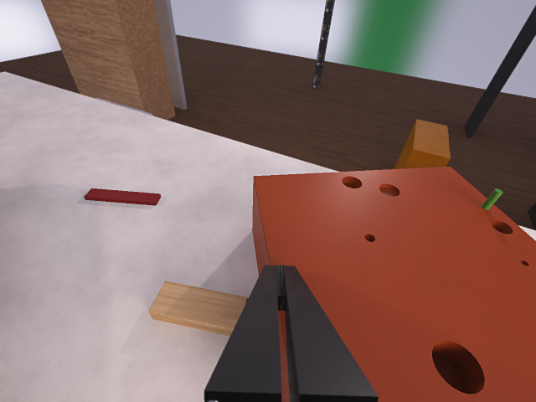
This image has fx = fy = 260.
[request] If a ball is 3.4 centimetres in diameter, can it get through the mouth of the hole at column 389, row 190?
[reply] nope
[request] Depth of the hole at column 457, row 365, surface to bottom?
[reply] roughly 1.9 centimetres
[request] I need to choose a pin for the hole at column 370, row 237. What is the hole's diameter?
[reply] roughly 0.7 centimetres
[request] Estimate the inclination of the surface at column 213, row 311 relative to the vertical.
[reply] roughly 90 deg
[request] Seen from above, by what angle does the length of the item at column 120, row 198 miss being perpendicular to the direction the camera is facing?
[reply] roughly 4 deg
